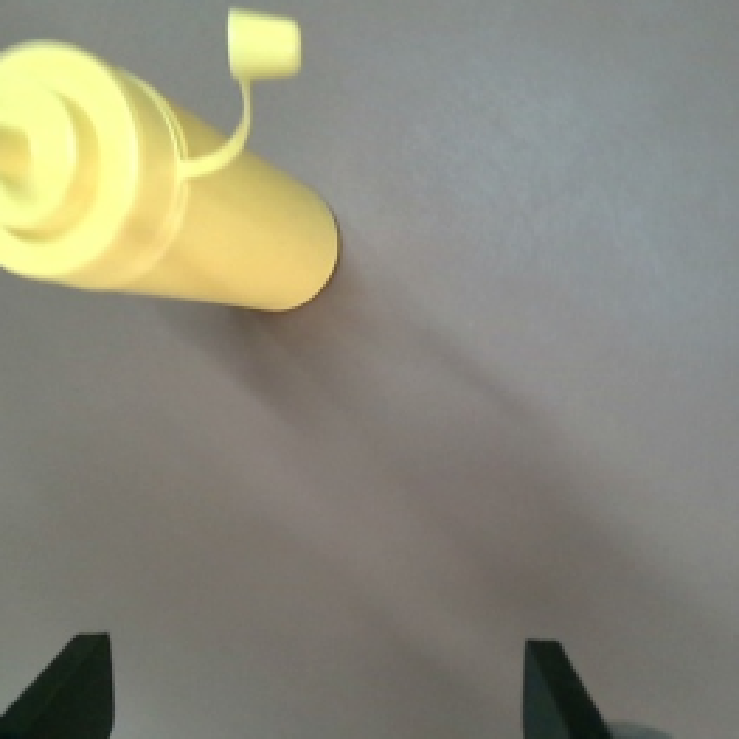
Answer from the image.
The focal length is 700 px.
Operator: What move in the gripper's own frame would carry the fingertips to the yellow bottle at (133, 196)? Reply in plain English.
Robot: Looks like 5.1 cm to the left, 11.0 cm up and 3.0 cm forward.
